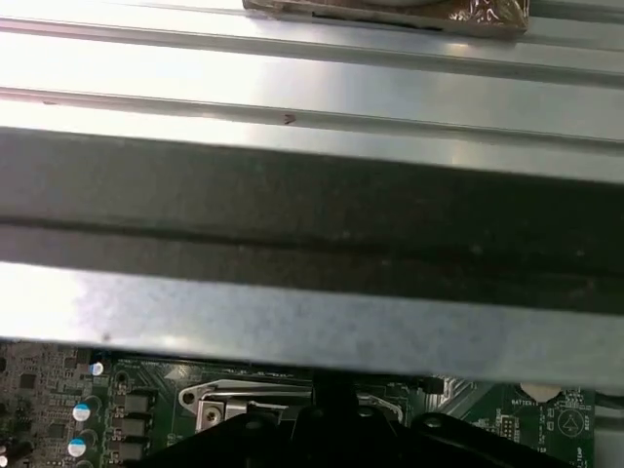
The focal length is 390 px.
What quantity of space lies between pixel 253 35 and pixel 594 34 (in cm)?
19.6

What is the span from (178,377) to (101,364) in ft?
0.112

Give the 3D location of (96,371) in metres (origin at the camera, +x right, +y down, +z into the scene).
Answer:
(-0.094, 0.059, 0.169)

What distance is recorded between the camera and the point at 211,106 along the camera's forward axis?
214mm

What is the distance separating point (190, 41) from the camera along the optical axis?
216mm

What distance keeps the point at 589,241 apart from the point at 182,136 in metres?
0.211

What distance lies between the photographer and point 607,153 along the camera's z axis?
214 mm

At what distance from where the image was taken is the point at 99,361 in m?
0.170

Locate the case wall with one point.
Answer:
(312, 223)

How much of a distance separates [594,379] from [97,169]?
4.7 cm

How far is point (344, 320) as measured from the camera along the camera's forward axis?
3.4 centimetres

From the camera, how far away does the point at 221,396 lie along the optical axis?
0.174 metres

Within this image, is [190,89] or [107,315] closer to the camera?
[107,315]

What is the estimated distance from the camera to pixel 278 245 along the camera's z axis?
3.4 cm

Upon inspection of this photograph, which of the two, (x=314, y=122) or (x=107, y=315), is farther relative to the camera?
(x=314, y=122)

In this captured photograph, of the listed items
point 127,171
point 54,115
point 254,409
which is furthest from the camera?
point 54,115

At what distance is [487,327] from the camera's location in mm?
34

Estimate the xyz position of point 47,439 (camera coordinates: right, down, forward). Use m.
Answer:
(-0.119, 0.091, 0.174)
